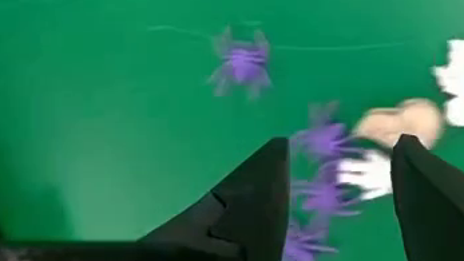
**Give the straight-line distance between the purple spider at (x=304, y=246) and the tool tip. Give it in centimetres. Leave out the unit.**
10.6

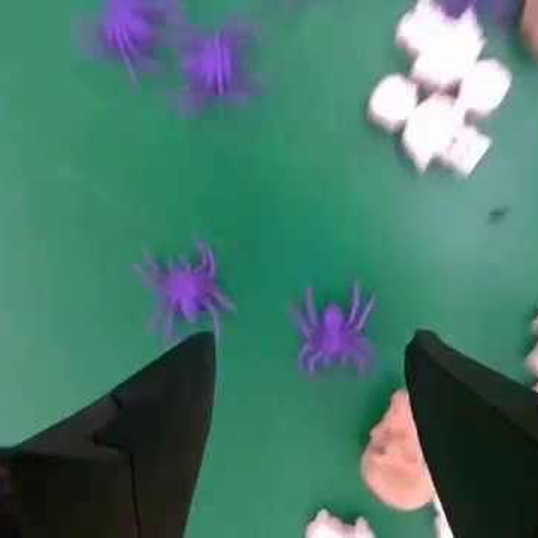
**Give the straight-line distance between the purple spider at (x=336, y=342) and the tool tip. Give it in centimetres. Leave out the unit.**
4.7

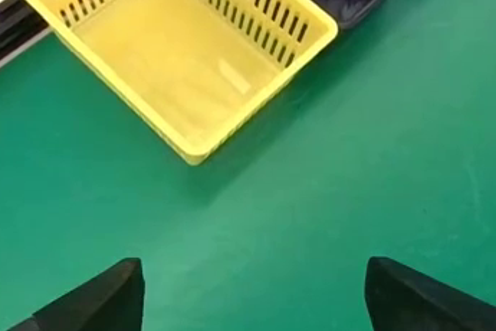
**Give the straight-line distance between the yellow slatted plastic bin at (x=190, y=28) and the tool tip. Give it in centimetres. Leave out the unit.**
23.8

